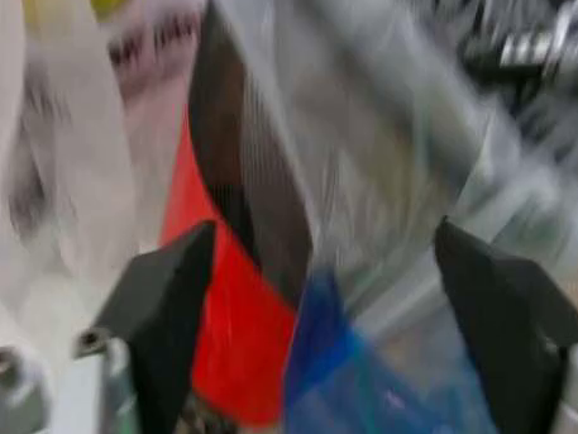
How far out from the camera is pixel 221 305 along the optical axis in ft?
0.782

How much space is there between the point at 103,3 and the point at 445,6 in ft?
0.891

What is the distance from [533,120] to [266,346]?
201 millimetres

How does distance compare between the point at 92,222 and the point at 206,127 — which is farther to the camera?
the point at 92,222

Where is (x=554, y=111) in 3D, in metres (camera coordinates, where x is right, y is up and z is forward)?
(0.165, 0.049, 0.255)

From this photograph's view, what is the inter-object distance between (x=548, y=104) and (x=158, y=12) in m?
0.308

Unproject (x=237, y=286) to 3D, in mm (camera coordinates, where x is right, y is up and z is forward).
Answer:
(-28, -29, 227)

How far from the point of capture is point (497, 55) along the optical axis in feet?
0.919

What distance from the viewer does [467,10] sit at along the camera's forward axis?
304 millimetres

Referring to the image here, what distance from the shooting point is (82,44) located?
26.4 centimetres

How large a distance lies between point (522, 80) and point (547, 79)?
0.016 meters

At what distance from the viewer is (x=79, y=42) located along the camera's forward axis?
26.4cm

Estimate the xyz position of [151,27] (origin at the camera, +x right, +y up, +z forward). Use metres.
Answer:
(-0.121, 0.125, 0.369)

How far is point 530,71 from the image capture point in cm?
26.3

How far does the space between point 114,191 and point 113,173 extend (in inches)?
0.47

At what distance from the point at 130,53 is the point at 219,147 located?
0.208 m

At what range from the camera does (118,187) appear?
1.036 feet

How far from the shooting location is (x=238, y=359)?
0.254 metres

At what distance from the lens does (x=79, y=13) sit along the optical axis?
0.255 metres
